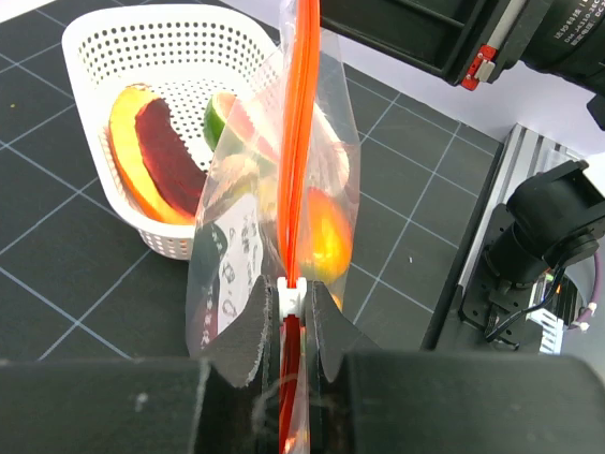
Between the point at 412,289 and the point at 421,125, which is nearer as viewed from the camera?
the point at 412,289

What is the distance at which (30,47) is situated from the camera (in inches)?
22.69

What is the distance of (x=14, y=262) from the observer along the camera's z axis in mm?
394

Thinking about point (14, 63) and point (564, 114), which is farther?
point (564, 114)

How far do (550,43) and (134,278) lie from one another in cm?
37.7

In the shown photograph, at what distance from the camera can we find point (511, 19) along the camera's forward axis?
188 millimetres

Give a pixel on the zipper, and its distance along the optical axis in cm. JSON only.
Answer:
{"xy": [300, 140], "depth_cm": 13.2}

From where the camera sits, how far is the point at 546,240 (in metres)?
0.393

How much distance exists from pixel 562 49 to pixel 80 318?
406mm

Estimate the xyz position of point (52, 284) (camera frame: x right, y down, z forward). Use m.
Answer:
(-0.234, 0.054, 0.389)

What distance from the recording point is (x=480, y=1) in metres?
0.190

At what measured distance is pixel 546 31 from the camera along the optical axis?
0.200 meters

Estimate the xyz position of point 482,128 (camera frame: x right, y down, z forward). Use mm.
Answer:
(311, -171, 731)

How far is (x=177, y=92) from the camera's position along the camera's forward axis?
0.569m

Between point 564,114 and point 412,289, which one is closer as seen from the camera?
point 412,289

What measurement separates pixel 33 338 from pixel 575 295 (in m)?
0.586

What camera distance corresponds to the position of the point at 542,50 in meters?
0.209

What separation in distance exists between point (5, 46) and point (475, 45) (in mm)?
627
